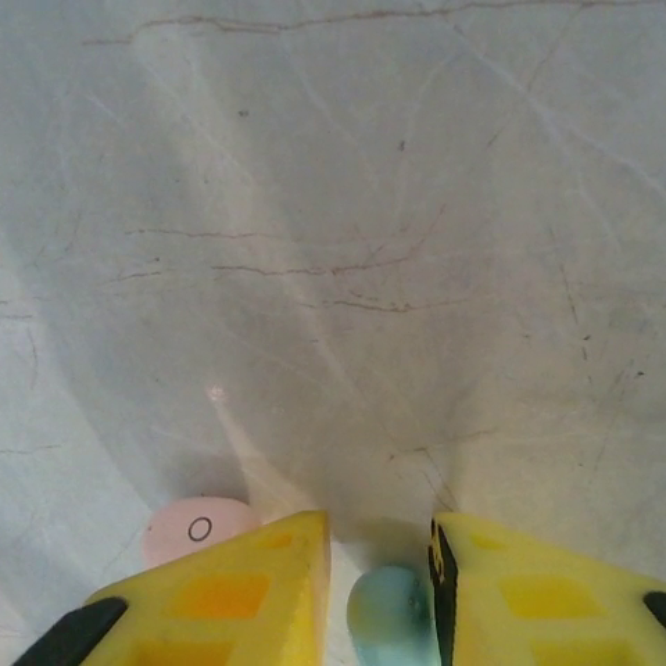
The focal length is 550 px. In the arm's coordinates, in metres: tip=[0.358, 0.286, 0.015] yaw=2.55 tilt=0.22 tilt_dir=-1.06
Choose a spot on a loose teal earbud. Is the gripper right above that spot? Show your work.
Loose teal earbud: pixel (389, 618)
Going straight down, the gripper lands at: (384, 534)
Offset right in the picture ≈ 0.003 m
Offset up in the picture ≈ -0.009 m
Picture right, in the arm's axes = (cos(yaw), sin(yaw)) = (cos(2.55), sin(2.55)) = (-0.830, 0.558)
Picture up, in the arm's axes = (-sin(yaw), cos(yaw)) = (-0.558, -0.830)
Move = offset right × picture right + offset up × picture up = 0.003 × (-0.830, 0.558) + (-0.009) × (-0.558, -0.830) = (0.003, 0.009) m
New position = tip + move = (0.358, 0.286) + (0.003, 0.009) = (0.361, 0.295) m
Distance to move = √(0.003² + 0.009²) = 0.009 m
Lined up (within 0.02 m)? 0.009 < 0.02, so yes
